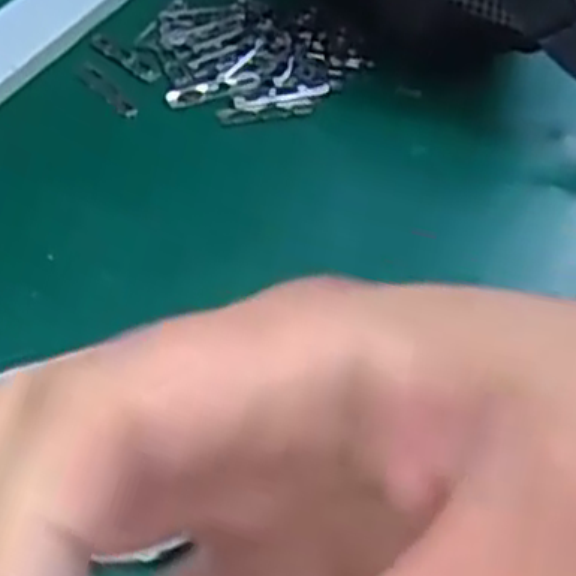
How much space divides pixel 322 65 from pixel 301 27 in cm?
2.9

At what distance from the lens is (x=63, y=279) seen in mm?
364

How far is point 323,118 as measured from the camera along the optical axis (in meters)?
0.436

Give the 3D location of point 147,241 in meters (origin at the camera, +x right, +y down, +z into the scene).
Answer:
(-0.055, -0.018, 0.383)

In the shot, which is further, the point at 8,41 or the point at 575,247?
the point at 8,41

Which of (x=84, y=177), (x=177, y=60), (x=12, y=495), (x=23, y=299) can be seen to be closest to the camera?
(x=12, y=495)

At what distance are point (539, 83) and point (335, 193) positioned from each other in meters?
0.113

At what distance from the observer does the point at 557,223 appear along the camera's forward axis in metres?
0.421

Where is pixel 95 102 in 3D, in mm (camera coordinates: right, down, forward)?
(-86, -83, 432)

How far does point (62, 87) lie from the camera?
439 millimetres

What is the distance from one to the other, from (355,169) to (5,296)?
0.154 m

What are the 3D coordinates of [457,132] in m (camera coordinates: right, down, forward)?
(0.073, -0.068, 0.441)

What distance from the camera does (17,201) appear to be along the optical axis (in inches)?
15.48

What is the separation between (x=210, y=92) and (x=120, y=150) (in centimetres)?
5.4

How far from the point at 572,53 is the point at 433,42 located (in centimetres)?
6.3

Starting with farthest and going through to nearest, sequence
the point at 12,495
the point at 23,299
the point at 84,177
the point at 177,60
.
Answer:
1. the point at 177,60
2. the point at 84,177
3. the point at 23,299
4. the point at 12,495

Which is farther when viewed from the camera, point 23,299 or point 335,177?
point 335,177

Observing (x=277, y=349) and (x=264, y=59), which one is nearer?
(x=277, y=349)

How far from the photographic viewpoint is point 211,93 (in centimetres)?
44.2

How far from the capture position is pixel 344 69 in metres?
0.459

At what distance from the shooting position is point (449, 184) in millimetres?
422

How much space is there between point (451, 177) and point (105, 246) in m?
0.148

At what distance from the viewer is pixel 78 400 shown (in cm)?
12.9
